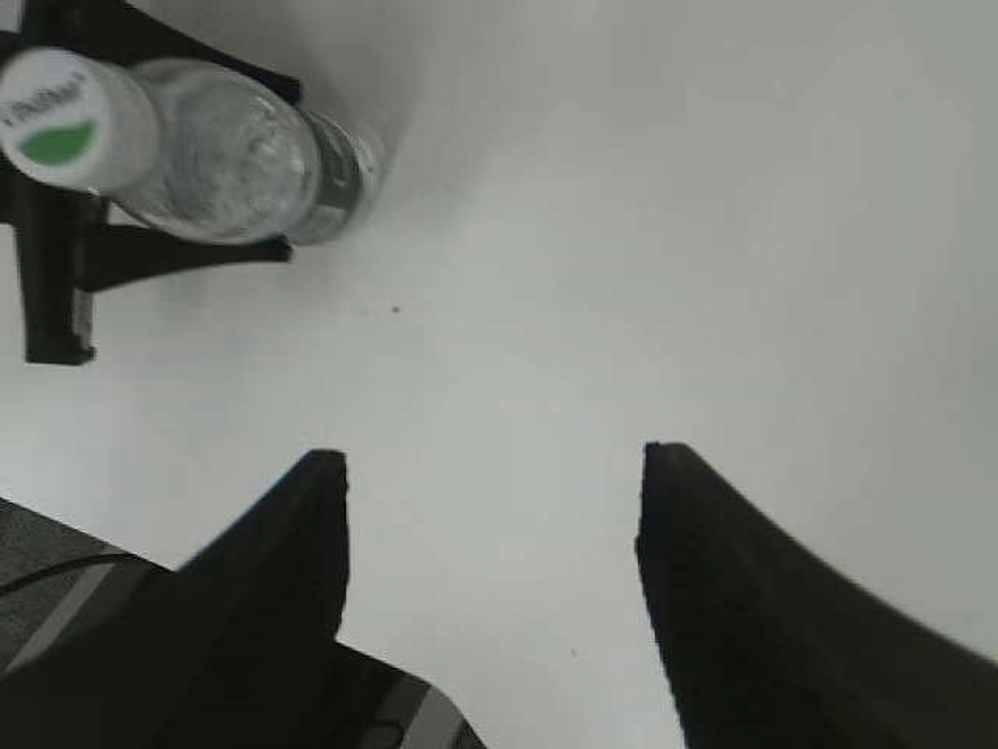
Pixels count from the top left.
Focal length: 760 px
Tell me the sideways distance I'd have to cover to line up with the white cap at (78, 120). I need it in centimetres. -> Best guess: 9.7 cm left.
Please estimate the fingertips' distance from the bottle at (184, 141). I need it in centimetres. -> The fingertips are 16.3 cm from the bottle at (184, 141).
How much reach is still needed along the approach axis to get level with the white cap at (78, 120) (centimetres)? -> The white cap at (78, 120): 9.3 cm.
